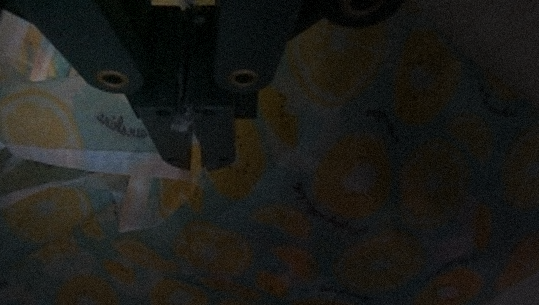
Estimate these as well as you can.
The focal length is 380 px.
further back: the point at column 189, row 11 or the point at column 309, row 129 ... The point at column 309, row 129.
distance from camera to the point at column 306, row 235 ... 21 cm.
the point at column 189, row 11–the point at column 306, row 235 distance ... 15 cm.
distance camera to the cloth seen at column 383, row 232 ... 21 cm.
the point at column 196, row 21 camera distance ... 8 cm.
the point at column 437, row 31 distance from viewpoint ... 20 cm.
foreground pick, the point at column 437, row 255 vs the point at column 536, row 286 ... The point at column 437, row 255.
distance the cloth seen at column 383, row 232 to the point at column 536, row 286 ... 24 cm.
